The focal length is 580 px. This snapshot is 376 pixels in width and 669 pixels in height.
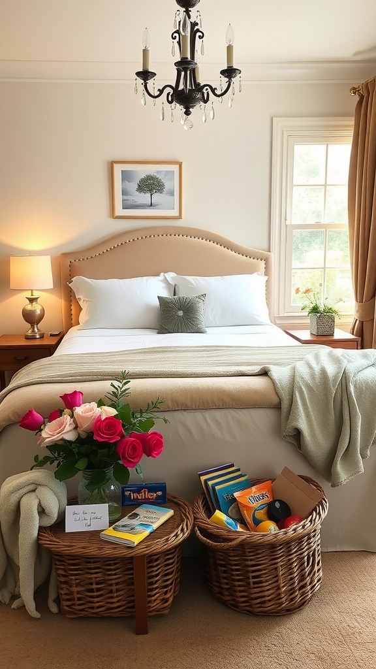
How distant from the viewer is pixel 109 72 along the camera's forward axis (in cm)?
424

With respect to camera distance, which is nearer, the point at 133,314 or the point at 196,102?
the point at 196,102

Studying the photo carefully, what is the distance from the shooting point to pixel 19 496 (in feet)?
6.52

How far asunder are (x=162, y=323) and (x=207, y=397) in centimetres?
169

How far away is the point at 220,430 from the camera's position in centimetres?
228

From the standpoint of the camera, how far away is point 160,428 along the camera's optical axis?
7.39 ft

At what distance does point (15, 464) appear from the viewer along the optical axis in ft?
7.39

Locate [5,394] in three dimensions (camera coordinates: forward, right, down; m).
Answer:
(2.46, -0.78, 0.25)

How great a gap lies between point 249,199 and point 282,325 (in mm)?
1047

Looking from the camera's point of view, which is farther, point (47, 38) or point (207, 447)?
point (47, 38)

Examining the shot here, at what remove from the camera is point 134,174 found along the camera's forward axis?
4422 millimetres

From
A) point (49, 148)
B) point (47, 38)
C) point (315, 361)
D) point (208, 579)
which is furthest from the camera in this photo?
point (49, 148)

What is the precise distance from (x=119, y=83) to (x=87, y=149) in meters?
0.53

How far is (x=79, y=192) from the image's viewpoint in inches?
174

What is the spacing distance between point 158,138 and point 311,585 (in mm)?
3395

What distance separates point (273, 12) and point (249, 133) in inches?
47.1

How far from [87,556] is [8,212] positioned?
126 inches

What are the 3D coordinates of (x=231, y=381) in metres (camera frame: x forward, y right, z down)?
(2.38, 0.18, 0.19)

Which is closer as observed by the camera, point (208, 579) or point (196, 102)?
point (208, 579)

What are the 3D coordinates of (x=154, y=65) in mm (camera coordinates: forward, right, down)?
(4215, -245, -1957)

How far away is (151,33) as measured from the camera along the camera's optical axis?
3.60 meters

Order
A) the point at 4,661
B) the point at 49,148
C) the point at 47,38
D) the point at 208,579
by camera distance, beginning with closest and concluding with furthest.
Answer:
the point at 4,661, the point at 208,579, the point at 47,38, the point at 49,148

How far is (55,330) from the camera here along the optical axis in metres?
4.57
